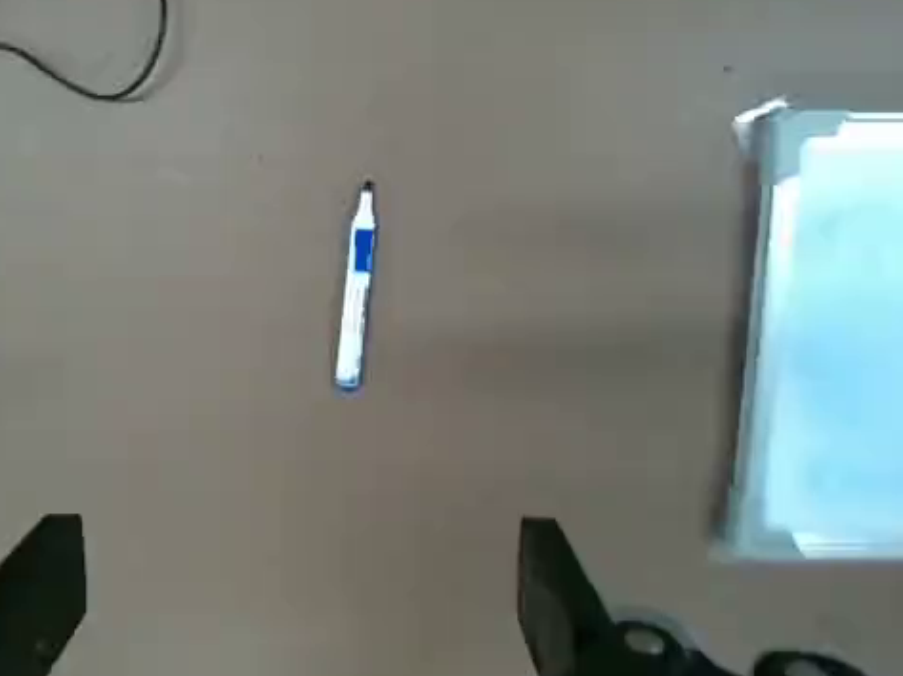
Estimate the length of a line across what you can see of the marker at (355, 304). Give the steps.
Actual size ≈ 13.7 cm
Edge pixels: (347, 388), (368, 181)
Size in the image = √((368 - 347)² + (388 - 181)²) = 208 px
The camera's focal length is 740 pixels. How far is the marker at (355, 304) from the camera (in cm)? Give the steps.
Depth = focal length × actual size / size in the image = 740 × 13.7 / 208 = 48.7 cm
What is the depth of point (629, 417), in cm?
49.4
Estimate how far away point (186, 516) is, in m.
0.51
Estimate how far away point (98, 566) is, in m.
0.52
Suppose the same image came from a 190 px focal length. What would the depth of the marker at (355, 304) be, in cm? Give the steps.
Depth = focal length × actual size / size in the image = 190 × 13.7 / 208 = 12.5 cm
